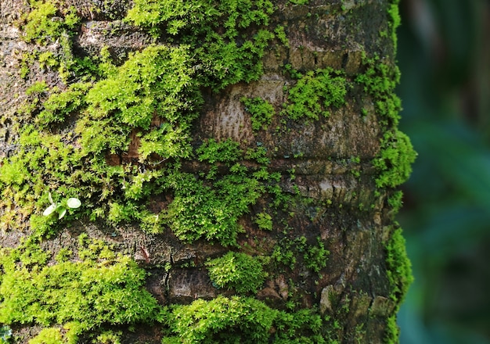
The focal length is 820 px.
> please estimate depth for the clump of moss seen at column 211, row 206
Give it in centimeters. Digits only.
29.9
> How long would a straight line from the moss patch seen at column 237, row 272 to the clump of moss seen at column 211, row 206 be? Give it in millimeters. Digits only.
26
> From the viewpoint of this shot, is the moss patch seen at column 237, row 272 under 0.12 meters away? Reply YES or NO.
NO
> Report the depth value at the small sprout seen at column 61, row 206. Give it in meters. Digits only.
0.296
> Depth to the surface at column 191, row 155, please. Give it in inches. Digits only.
11.8
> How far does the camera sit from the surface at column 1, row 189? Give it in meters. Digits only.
0.303
